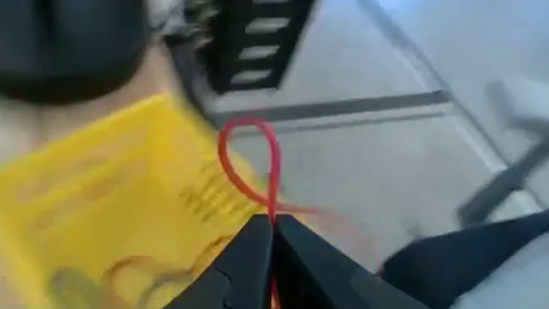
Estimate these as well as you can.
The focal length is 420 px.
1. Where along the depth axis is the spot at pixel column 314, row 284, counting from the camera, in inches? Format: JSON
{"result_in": 2.8}
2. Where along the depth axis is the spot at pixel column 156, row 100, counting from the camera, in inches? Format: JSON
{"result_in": 8.9}
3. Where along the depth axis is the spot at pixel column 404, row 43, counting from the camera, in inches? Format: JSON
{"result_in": 83.0}
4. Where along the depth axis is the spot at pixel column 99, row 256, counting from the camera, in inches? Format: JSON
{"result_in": 8.6}
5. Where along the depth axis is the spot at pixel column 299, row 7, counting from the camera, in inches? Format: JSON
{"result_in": 20.6}
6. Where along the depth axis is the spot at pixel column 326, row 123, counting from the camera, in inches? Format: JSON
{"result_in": 61.7}
